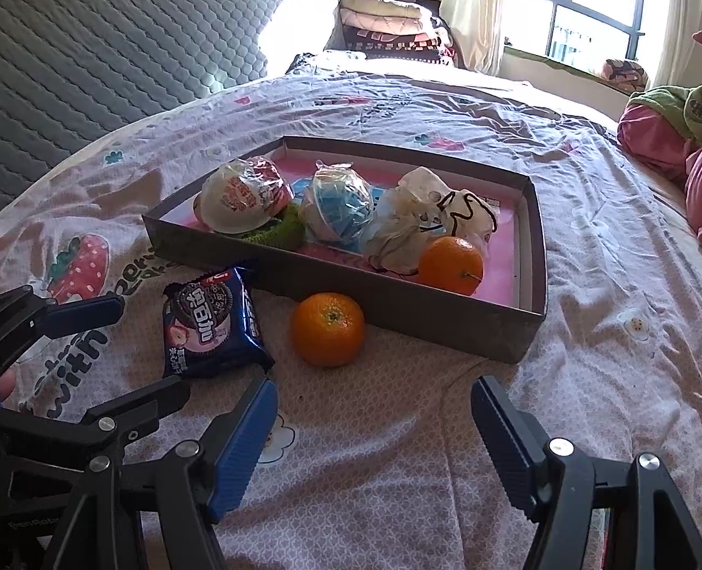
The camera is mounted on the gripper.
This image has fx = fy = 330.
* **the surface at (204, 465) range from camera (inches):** 3
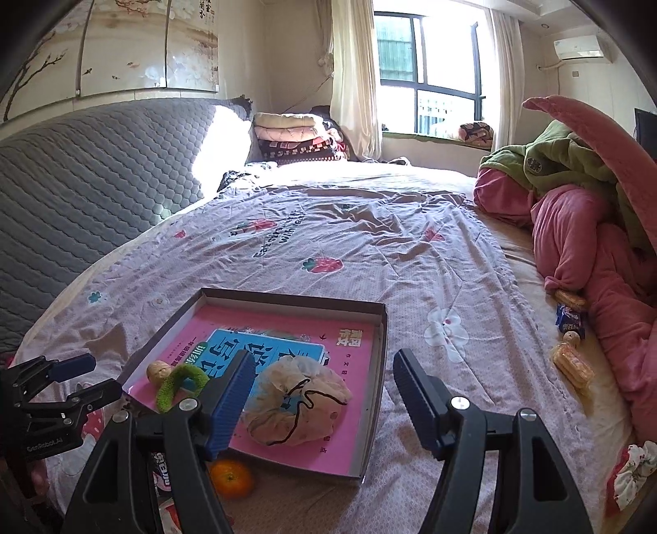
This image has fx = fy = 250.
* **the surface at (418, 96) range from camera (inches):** 97
